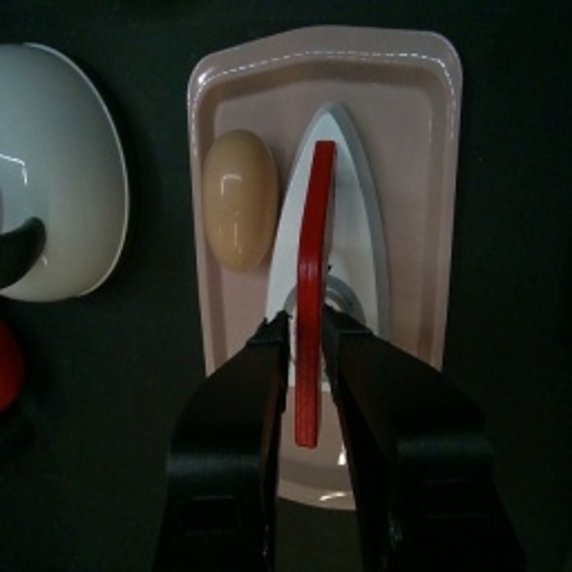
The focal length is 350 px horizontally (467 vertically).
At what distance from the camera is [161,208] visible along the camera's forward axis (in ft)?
0.809

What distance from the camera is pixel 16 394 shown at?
0.286 meters

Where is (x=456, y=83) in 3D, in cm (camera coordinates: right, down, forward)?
(8.7, -7.7, 17.9)

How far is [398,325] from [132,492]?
10.07 inches

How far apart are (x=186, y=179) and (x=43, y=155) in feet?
0.264

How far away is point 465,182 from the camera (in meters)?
0.196

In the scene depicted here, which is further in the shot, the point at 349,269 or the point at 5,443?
the point at 5,443

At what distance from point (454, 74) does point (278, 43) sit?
0.095 metres

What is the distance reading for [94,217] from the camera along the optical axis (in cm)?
21.7

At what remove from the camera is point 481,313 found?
0.208 meters

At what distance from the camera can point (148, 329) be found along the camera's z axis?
270 mm

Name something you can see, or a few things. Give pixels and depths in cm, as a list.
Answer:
- tan egg (233, 193): 18.9 cm

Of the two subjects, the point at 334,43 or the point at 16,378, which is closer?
the point at 334,43

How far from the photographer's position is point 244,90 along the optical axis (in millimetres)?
213

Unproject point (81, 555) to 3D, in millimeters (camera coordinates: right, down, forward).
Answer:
(-205, 202, 345)

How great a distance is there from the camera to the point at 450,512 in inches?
2.65

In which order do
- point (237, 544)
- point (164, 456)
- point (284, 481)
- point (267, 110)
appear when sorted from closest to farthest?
point (237, 544), point (267, 110), point (284, 481), point (164, 456)
